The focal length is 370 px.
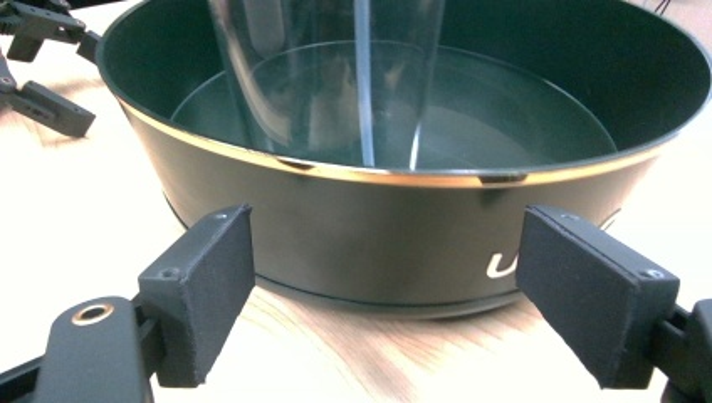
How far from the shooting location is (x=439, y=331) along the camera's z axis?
157mm

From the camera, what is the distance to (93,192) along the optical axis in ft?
0.723

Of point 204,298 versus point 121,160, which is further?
point 121,160

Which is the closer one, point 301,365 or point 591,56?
point 301,365

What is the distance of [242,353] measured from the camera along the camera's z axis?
0.149 meters

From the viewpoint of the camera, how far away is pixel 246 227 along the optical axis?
89 mm

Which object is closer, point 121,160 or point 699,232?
point 699,232

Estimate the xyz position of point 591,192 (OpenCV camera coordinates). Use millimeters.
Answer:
(69, -3, 105)

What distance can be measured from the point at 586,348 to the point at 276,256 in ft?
0.316

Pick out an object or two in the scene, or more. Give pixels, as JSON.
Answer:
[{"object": "tall transparent cylinder", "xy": [326, 76]}]

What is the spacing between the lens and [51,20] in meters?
0.284

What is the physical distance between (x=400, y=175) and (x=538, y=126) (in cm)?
19.0

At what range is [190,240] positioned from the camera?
0.074 m

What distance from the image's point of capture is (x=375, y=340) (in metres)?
0.155

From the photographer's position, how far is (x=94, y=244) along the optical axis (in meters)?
0.191

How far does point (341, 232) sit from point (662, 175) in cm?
24.0

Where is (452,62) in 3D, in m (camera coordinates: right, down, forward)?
(0.082, -0.116, 0.307)

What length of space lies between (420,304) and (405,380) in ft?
0.106
